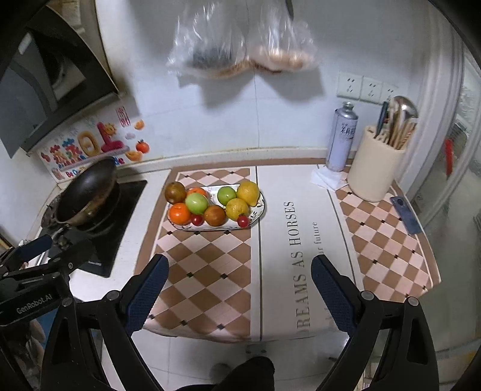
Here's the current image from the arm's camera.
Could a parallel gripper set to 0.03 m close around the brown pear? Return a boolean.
false
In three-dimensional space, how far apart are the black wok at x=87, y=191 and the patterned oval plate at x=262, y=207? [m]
0.679 m
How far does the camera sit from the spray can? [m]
0.495 m
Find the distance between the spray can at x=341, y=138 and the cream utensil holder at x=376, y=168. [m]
0.150 m
